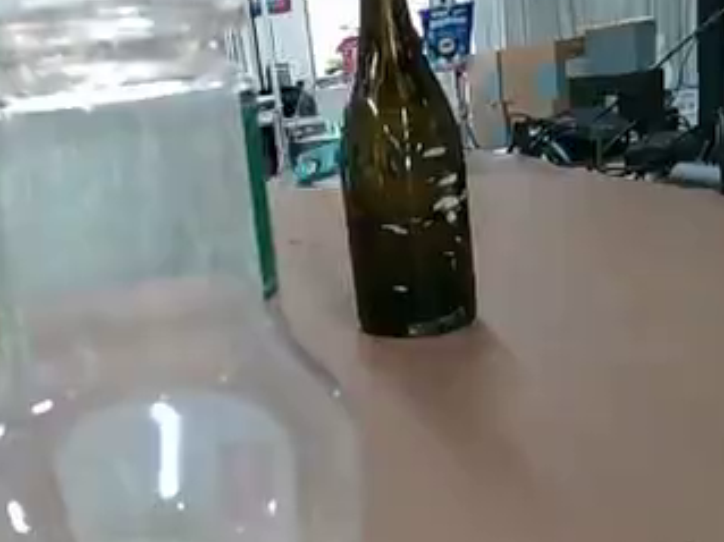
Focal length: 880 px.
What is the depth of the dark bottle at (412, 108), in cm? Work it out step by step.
Actual size ~ 7.0 cm
Edges: (345, 114), (449, 106)
Size in the image = sqrt((449 - 345)**2 + (114 - 106)**2) = 104 px
Distance from the camera = focal length * actual size / size in the image = 880 * 7.0 / 104 = 59.2 cm
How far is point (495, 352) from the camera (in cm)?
55.2
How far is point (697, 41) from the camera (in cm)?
136.0
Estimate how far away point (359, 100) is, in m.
0.597
